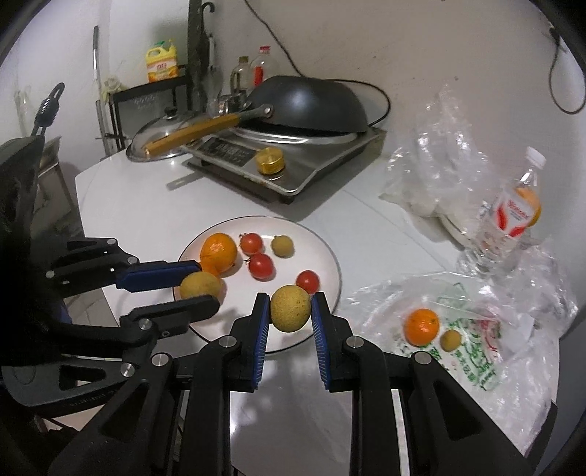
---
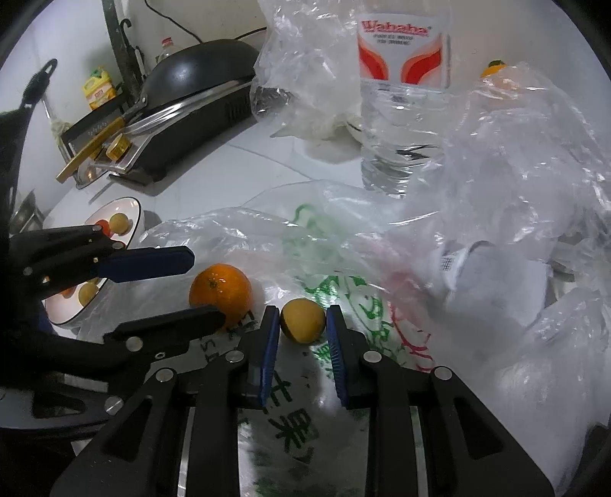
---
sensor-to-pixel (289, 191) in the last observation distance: 14.6cm
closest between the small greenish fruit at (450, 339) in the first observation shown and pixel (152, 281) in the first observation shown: pixel (152, 281) in the first observation shown
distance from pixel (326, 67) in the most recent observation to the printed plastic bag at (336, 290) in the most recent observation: 18.2cm
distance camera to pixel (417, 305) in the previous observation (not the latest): 22.3cm
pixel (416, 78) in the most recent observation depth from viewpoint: 9.7cm
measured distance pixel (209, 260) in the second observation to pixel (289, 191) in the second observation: 7.3cm
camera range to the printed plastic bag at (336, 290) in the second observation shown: 14.1cm
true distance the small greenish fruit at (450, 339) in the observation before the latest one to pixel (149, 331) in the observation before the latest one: 27.6cm
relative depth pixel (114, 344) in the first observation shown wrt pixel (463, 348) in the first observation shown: -11.9cm
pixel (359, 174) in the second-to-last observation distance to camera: 47.6cm
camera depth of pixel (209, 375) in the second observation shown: 6.6cm
